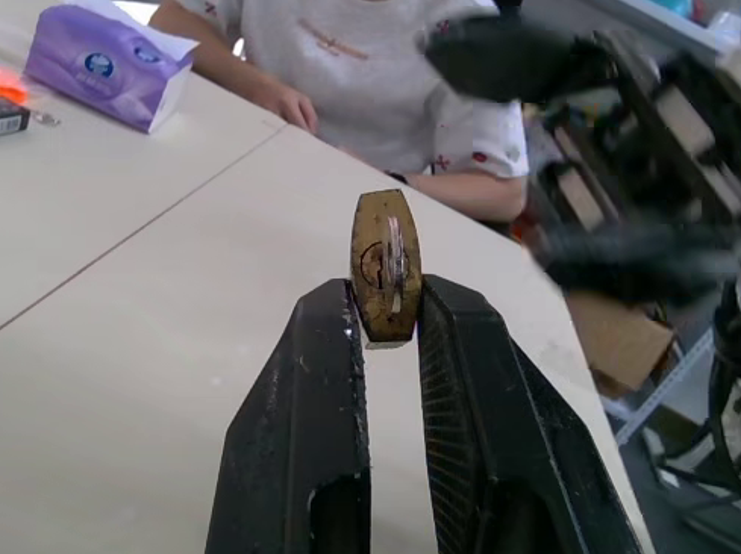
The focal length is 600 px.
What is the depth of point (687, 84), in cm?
16.9
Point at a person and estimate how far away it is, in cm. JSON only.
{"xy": [350, 8], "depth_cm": 90.2}
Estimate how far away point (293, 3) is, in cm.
92.0
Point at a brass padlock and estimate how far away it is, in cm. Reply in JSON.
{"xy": [382, 265], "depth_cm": 9.7}
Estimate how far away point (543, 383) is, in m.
0.075
